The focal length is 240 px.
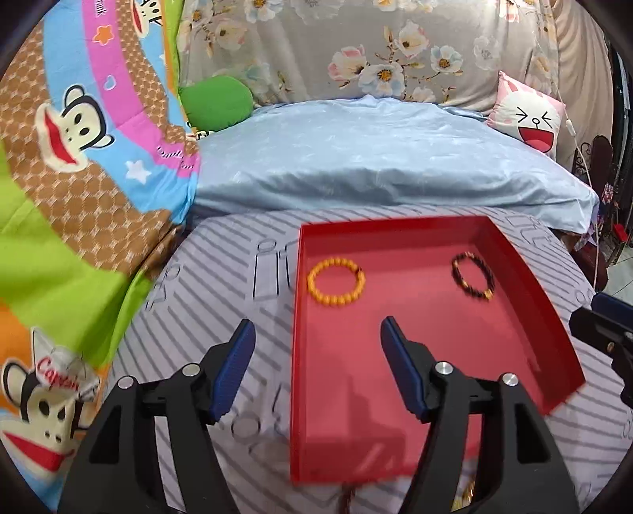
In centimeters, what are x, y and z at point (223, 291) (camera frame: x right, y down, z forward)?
(-10.9, 4.1, 27.0)

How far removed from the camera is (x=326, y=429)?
15.3 centimetres

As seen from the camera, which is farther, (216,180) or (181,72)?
(181,72)

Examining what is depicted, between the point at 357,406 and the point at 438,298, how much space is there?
0.459ft

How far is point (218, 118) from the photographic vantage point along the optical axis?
0.804 m

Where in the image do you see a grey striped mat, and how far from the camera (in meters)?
(222, 285), 0.278 meters

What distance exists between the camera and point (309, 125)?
26.71 inches

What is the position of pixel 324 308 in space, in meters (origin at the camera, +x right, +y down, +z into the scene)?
(0.008, 0.051, 0.238)

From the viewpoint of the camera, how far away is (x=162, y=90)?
46.3 cm

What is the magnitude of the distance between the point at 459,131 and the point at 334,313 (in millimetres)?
812

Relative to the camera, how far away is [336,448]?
0.460 feet

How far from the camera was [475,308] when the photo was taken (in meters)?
0.214

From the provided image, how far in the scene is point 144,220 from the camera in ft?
1.104

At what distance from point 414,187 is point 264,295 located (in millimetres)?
332

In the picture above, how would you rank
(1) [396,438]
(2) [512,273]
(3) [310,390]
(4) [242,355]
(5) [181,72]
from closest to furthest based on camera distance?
(4) [242,355]
(1) [396,438]
(3) [310,390]
(2) [512,273]
(5) [181,72]

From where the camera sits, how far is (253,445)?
0.145 meters

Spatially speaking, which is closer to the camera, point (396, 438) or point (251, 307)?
point (396, 438)

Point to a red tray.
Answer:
(526, 273)

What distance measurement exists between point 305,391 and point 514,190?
568 mm
